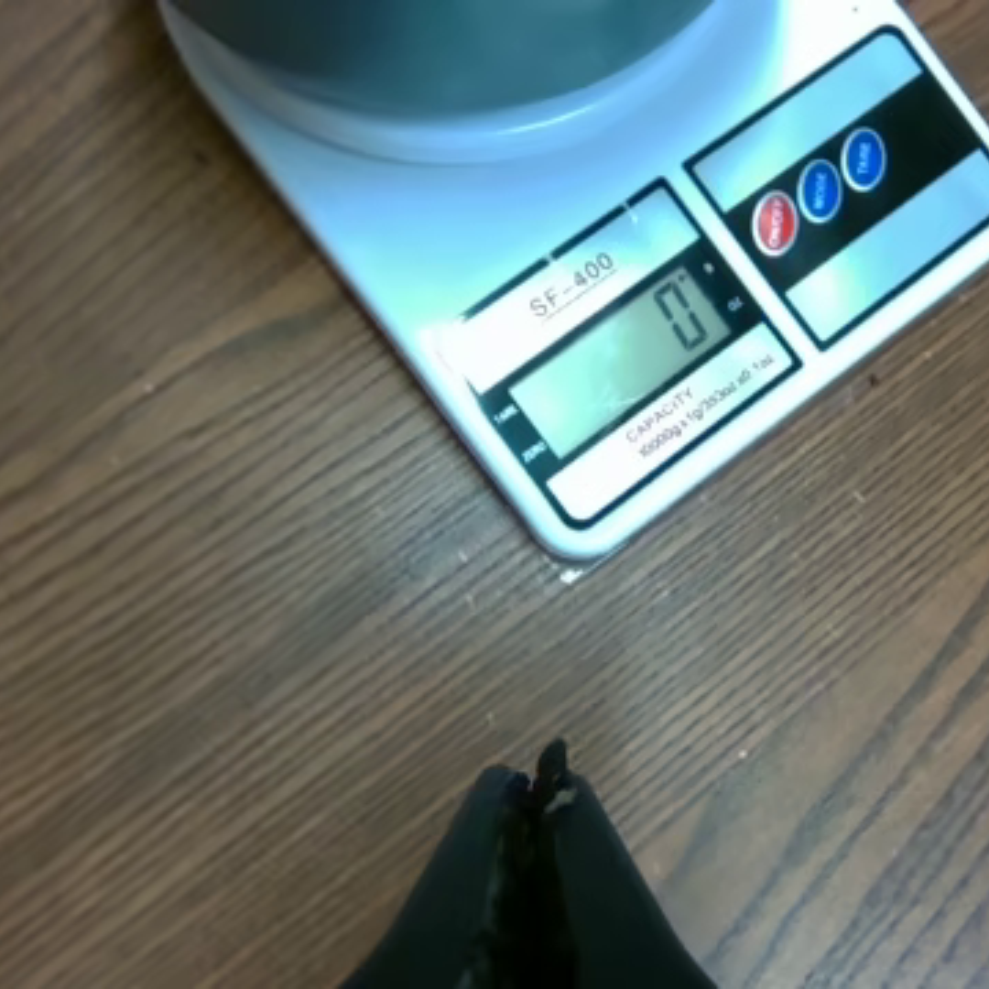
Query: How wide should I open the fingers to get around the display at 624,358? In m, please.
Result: 0.020 m wide.
